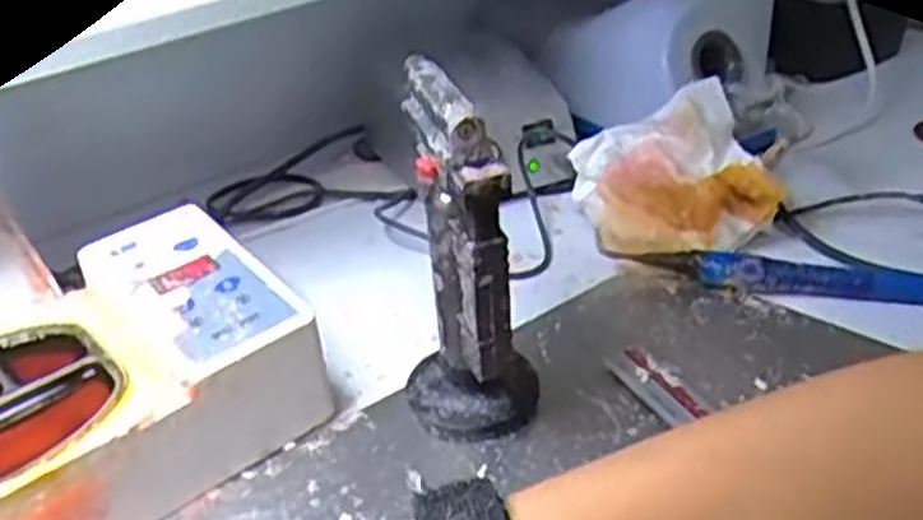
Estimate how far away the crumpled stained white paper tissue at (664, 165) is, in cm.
53.0
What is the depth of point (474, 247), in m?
0.357
